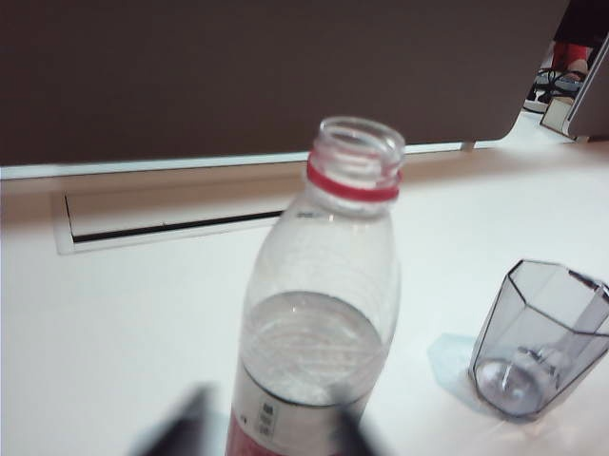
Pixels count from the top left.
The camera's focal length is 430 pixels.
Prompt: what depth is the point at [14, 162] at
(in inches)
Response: 18.9 inches

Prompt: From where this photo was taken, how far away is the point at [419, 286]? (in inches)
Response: 17.9 inches

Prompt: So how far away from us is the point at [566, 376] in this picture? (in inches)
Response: 11.5 inches

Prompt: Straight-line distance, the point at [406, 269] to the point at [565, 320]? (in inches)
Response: 6.7 inches

